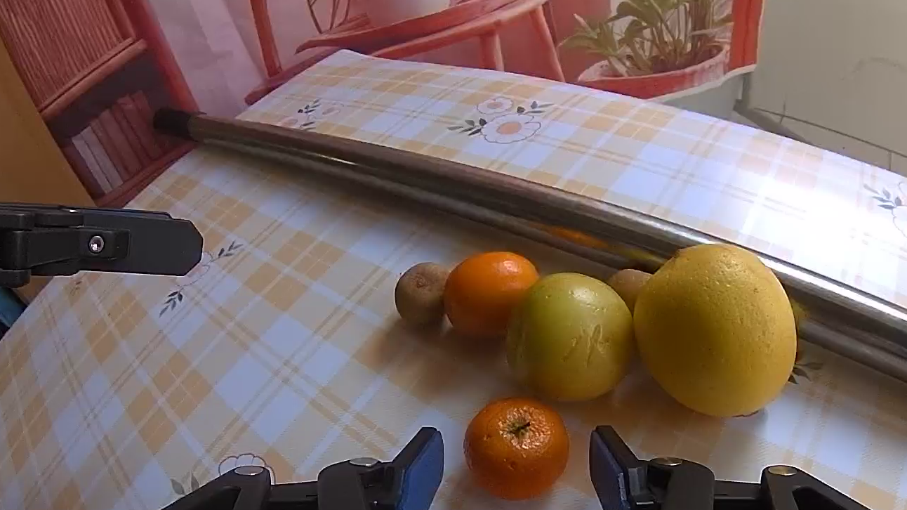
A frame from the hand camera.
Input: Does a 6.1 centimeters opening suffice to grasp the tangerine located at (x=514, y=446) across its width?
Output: yes
